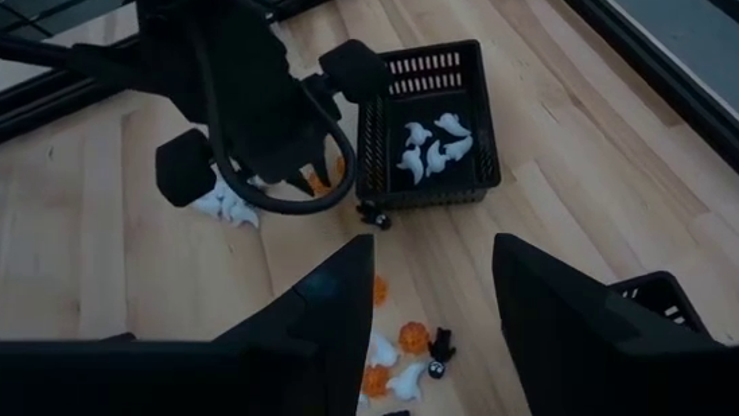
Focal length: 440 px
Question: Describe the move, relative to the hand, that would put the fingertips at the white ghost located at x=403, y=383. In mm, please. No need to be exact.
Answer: left by 5 millimeters / down by 192 millimeters / forward by 143 millimeters

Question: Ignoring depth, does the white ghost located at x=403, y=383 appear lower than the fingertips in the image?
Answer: yes

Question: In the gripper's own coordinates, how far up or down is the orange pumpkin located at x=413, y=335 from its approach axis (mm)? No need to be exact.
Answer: down by 173 millimeters

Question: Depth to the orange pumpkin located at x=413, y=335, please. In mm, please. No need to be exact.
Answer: approximately 329 millimeters

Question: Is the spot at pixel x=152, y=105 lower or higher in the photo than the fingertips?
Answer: higher

